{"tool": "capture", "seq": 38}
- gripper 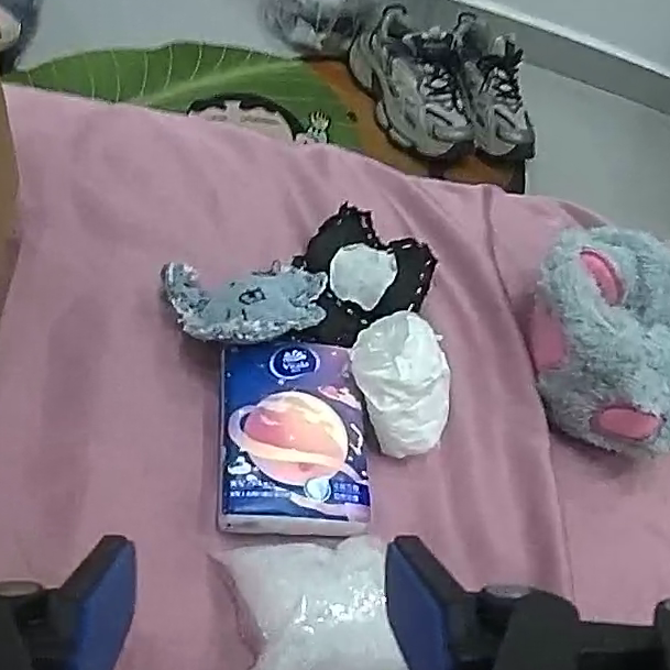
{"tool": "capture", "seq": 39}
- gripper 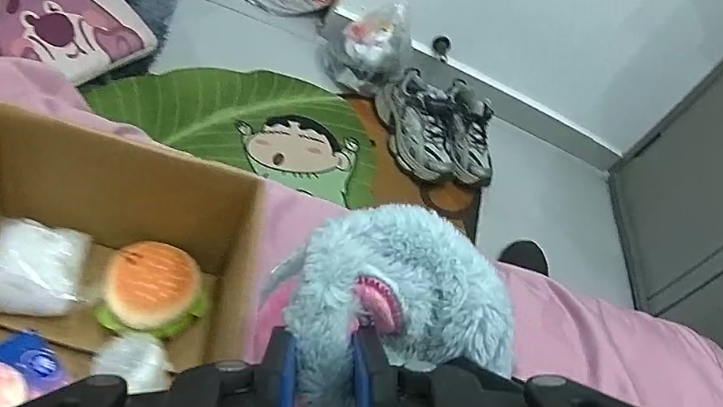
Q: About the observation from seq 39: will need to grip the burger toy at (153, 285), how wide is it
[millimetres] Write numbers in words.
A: Fifty-four millimetres
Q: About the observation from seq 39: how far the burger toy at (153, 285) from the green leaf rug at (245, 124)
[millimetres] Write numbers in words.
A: Eight hundred two millimetres
